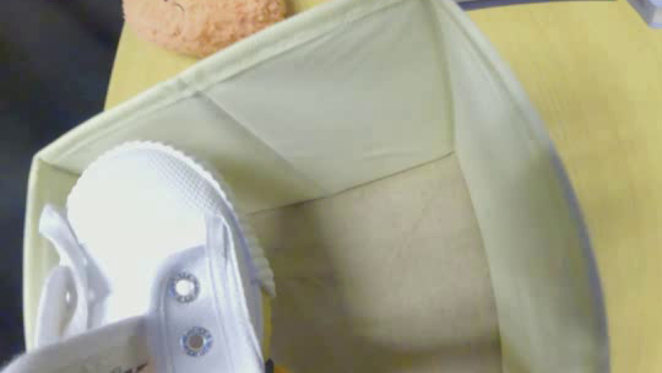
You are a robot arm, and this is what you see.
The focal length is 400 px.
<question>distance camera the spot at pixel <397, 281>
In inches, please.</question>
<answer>10.0</answer>
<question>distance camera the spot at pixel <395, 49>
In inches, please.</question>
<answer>5.7</answer>
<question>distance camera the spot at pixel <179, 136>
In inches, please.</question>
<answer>6.8</answer>
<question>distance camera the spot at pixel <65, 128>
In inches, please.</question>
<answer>19.2</answer>
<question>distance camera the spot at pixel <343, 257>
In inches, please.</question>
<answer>10.7</answer>
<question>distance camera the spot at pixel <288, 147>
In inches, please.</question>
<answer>8.0</answer>
